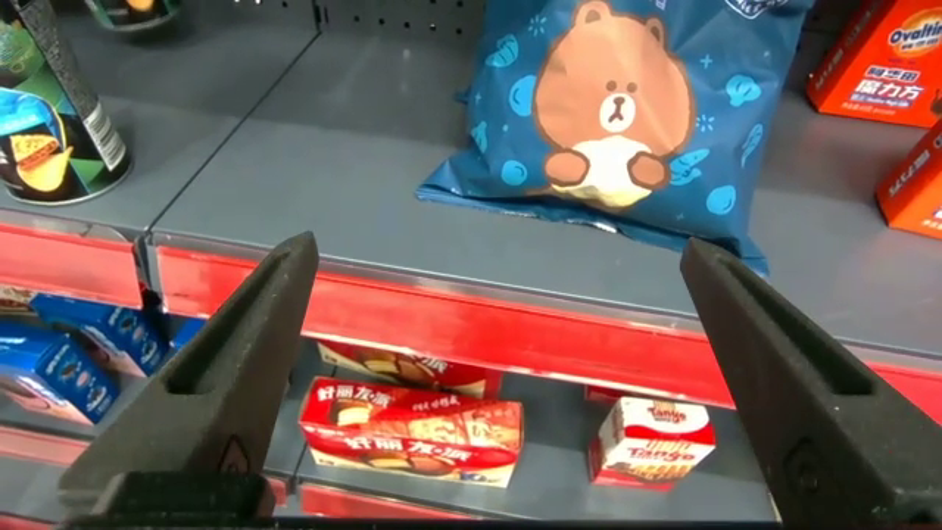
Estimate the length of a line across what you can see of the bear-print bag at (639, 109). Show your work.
Physical span ≈ 16.8 cm
Opposite edges: (474, 80), (767, 132)
Apparent span = √((767 - 474)² + (132 - 80)²) = 298 px
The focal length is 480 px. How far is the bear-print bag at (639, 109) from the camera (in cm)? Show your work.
Depth = focal length × physical span / apparent span = 480 × 16.8 / 298 = 27.1 cm
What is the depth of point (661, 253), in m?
0.299
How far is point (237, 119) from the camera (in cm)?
35.8
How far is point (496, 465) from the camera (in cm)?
56.5
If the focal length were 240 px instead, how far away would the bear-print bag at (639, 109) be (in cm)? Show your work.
Depth = focal length × physical span / apparent span = 240 × 16.8 / 298 = 13.5 cm
